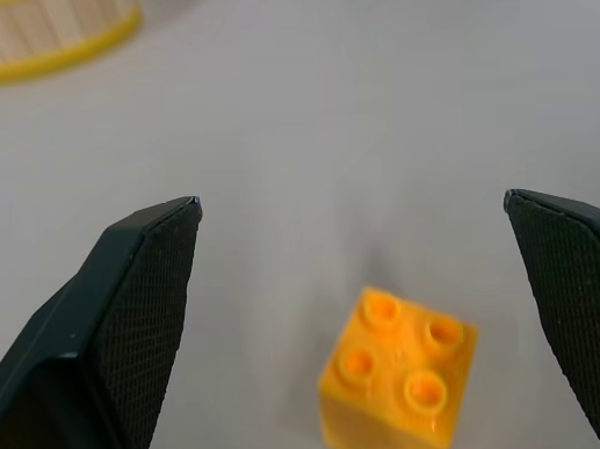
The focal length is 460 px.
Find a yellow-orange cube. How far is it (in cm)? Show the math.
Pixel: (399, 373)
Edges: (330, 360), (459, 409)
Span in the image = sqrt((459 - 330)**2 + (409 - 360)**2) = 138 px
Physical span ~ 3.3 cm
Depth = focal length * physical span / span in the image = 460 * 3.3 / 138 = 11.0 cm
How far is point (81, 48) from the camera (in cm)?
31.2
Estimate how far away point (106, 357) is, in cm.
6.0
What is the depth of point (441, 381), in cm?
11.1
